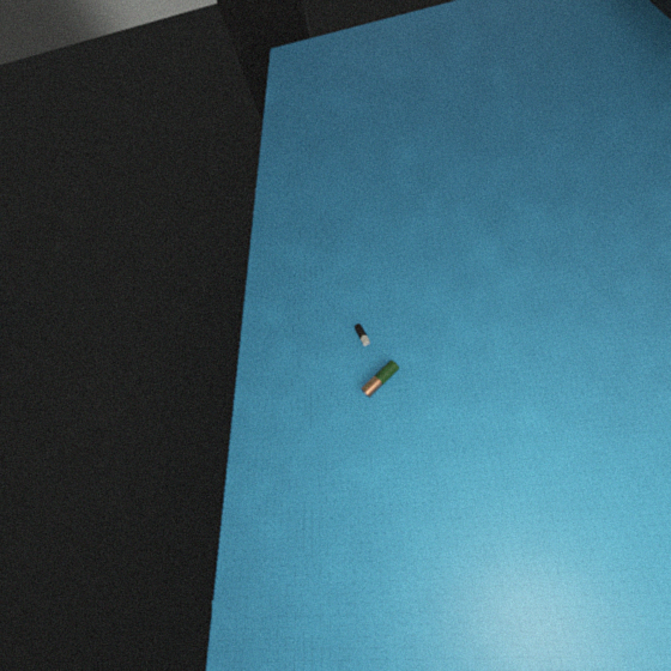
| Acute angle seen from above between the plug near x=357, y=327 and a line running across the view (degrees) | 68 |
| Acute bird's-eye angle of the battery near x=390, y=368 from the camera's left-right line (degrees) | 42 |
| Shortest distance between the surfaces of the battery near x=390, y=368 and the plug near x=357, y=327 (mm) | 53 |
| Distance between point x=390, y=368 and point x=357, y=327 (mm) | 103 |
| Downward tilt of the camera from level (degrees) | 56 |
